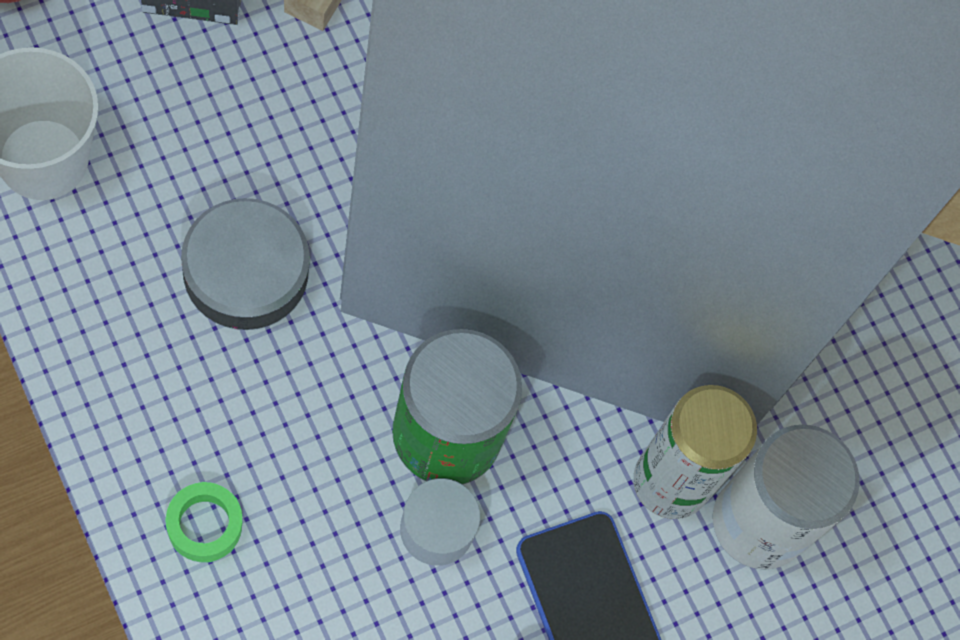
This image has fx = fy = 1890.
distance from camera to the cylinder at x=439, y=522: 1.20 meters
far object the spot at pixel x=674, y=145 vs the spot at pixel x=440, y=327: the spot at pixel x=440, y=327
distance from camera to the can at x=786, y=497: 1.14 meters
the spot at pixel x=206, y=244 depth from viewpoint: 1.25 meters
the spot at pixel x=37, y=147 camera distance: 1.30 meters
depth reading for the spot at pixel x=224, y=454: 1.24 meters
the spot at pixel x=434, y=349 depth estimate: 1.16 meters
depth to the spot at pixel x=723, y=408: 1.15 meters
